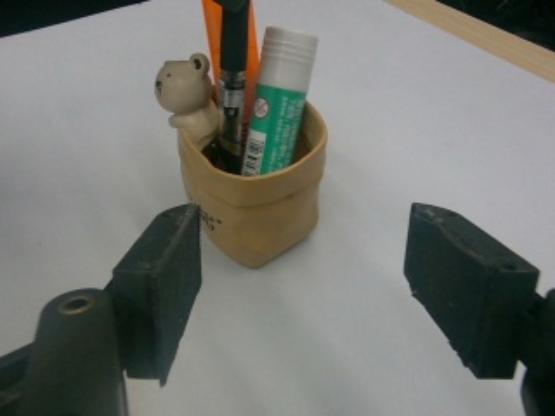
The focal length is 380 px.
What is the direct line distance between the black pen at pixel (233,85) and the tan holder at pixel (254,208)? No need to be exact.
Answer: I get 2 inches.
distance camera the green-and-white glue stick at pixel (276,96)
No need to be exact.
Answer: 7 inches, roughly.
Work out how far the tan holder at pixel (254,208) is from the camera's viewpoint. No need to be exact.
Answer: The camera is 7 inches from the tan holder at pixel (254,208).
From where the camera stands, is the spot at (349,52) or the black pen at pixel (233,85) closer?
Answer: The black pen at pixel (233,85), I think.
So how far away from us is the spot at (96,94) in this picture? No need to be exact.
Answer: I'd estimate 13 inches.
